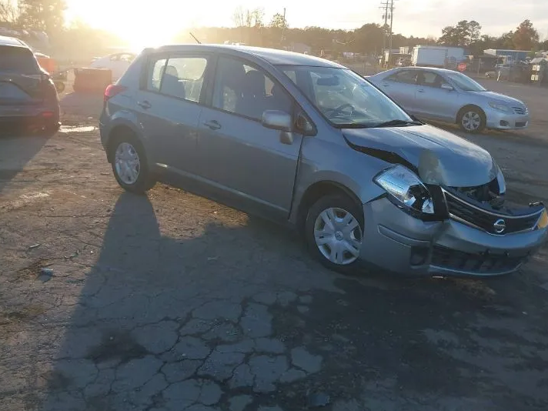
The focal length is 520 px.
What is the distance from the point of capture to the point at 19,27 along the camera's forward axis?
53406 millimetres

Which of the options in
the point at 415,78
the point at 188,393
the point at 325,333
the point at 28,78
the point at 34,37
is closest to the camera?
the point at 188,393

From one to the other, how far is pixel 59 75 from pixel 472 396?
17.6 m

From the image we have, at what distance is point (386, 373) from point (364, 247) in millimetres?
1136

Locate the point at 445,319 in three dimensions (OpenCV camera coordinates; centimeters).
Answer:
(126, 83, 383)

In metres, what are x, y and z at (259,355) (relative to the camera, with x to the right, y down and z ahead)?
(-0.09, 0.93, 3.28)

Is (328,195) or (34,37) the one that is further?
(34,37)

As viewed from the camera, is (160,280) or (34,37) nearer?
(160,280)

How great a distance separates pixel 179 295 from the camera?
399cm

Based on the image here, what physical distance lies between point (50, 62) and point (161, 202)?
12.2 metres

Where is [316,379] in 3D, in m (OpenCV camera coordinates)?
(0.25, 1.01, 3.06)

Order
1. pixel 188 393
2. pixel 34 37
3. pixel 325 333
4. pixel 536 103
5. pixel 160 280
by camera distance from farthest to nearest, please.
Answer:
pixel 34 37
pixel 536 103
pixel 160 280
pixel 325 333
pixel 188 393

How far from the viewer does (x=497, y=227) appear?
3911mm

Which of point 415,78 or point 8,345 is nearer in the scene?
point 8,345

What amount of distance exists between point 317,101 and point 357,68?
133ft

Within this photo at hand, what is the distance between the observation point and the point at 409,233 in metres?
3.80

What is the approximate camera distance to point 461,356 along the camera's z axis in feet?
11.0

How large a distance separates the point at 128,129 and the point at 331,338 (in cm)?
372

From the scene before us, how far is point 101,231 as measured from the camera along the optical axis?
5182 millimetres

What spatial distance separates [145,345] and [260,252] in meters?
1.72

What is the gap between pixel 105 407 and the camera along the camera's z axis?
9.13 ft

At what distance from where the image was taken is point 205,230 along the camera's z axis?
536cm

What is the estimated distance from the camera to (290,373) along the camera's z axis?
310cm
